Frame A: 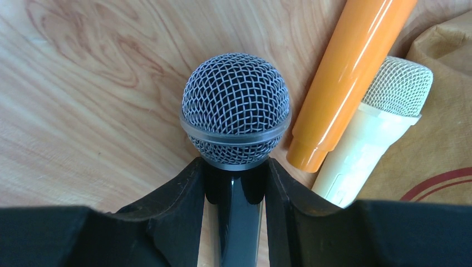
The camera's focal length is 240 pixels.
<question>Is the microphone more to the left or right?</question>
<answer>right</answer>
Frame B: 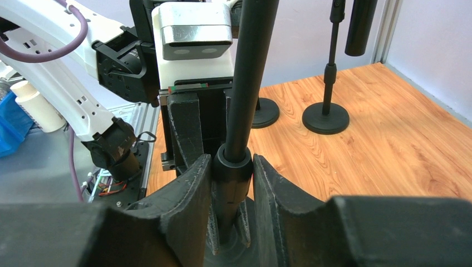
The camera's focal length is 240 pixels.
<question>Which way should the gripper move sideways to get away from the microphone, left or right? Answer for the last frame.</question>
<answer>left</answer>
